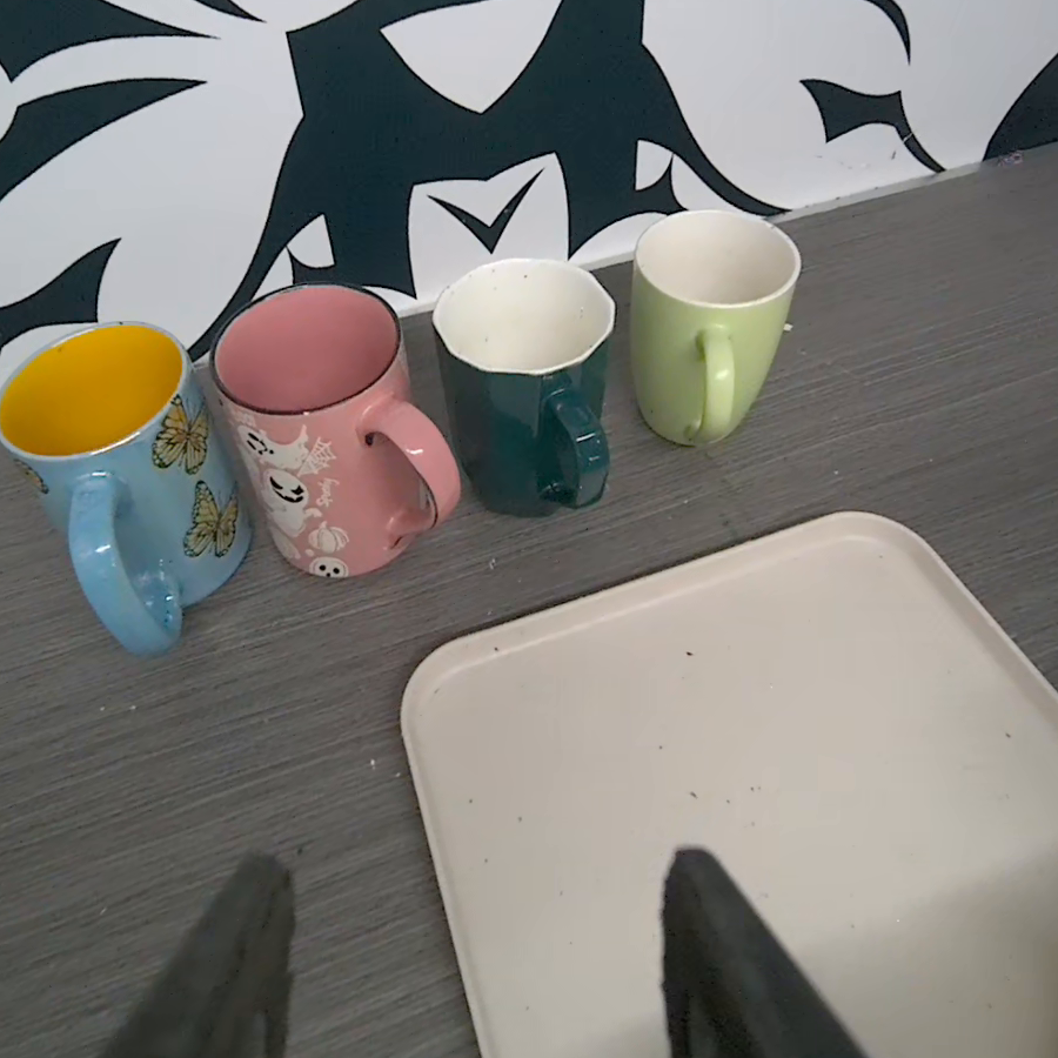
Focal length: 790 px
- Which image half, right or left, should the arm drop a lid in so it shares a side with the part of the beige tray located at (782,703)? Return JSON.
- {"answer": "right"}
- If the photo were cut vertically halfway between the blue mug located at (100,414) and the pale green mug located at (718,262), would the pale green mug located at (718,262) be on the right or left piece? Return JSON.
- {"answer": "right"}
- If the photo is rotated 90 degrees clockwise, which ends up farther left: the pink mug located at (350,463) or the pale green mug located at (718,262)? Return JSON.
- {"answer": "the pink mug"}
- Swinging the camera to the left, is the blue mug located at (100,414) lost from view earlier or later than the middle of the current shot? Return JSON.
- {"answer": "later"}
- Of two statements, 'the pale green mug located at (718,262) is left of the centre' and 'the pale green mug located at (718,262) is right of the centre', which is true, the first or the second? Return JSON.
- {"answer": "the second"}
